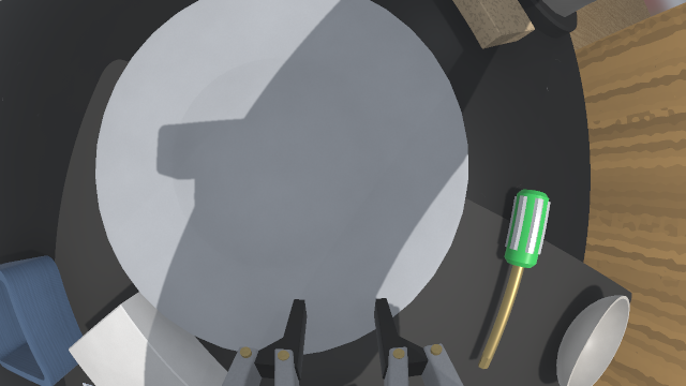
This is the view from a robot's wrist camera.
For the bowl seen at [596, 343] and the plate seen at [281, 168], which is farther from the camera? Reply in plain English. The bowl is the more distant one.
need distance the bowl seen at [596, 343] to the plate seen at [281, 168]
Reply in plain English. ~367 mm
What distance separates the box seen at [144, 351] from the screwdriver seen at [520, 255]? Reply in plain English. About 224 mm apart.
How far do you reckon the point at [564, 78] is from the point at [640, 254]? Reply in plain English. roughly 360 mm
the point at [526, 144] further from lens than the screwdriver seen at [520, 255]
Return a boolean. true
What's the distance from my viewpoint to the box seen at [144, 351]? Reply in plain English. About 96 mm.
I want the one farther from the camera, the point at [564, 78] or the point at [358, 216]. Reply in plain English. The more distant is the point at [564, 78].
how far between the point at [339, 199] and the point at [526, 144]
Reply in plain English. About 144 mm, straight-line.
